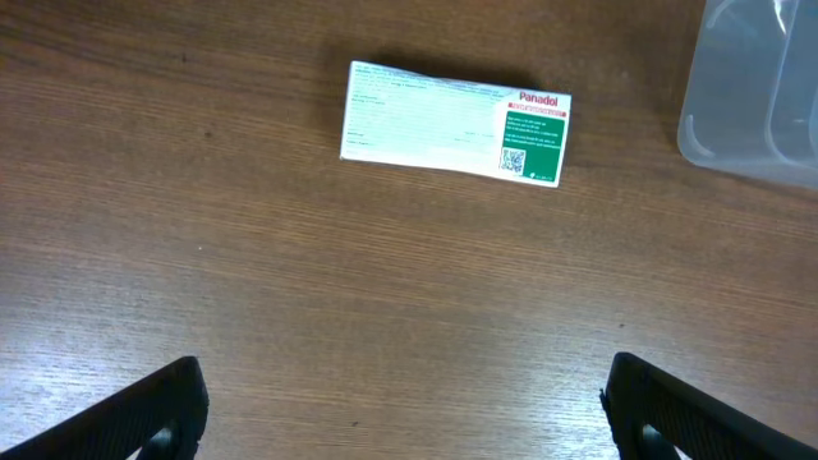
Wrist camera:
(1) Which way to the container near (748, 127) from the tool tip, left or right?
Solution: From what I can see, right.
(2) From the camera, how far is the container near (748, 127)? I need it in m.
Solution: Depth: 0.203 m.
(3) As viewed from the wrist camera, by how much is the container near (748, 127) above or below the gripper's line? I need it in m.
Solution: Nudge it 0.029 m up.
